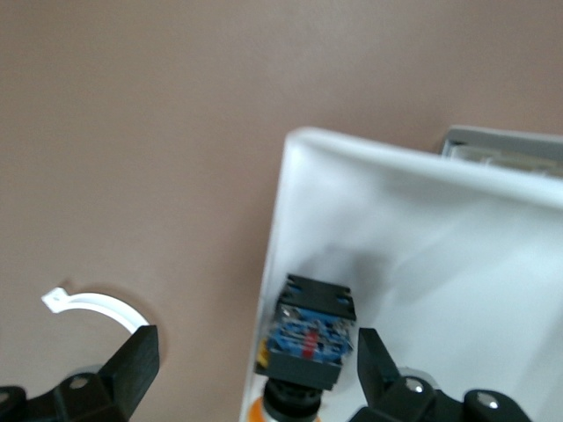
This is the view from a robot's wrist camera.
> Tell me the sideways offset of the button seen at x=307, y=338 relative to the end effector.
2.2 cm right
